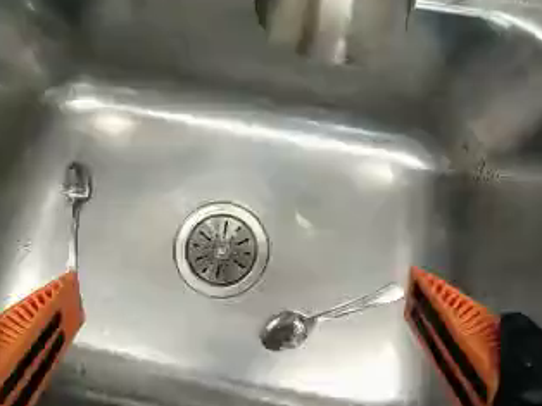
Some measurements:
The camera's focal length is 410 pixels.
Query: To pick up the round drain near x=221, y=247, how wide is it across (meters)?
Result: Roughly 0.112 m.
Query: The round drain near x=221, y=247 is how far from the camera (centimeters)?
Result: Roughly 50.0 cm.
